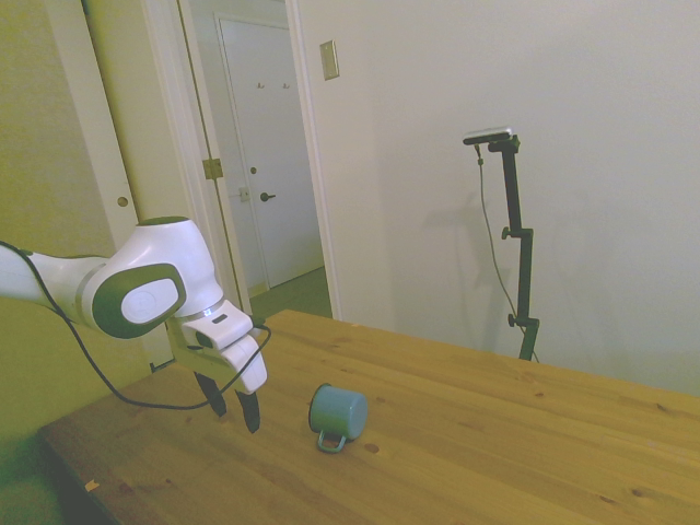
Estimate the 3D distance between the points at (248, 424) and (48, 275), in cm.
34.6
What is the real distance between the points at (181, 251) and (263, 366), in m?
0.197
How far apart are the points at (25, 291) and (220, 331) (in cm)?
23.5
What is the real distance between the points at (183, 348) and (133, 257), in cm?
21.1
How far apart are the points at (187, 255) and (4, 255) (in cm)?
19.9
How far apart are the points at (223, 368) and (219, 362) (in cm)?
1.0
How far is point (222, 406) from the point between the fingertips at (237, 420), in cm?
4.2
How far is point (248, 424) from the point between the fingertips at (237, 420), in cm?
5.5
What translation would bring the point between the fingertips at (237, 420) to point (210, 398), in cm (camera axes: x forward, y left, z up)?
0.6, 4.7, 3.4
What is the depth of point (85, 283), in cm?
52.5
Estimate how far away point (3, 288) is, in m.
0.505
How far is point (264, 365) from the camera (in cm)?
61.5
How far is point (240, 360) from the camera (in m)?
0.587
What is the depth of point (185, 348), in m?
0.685
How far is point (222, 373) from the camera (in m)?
0.631
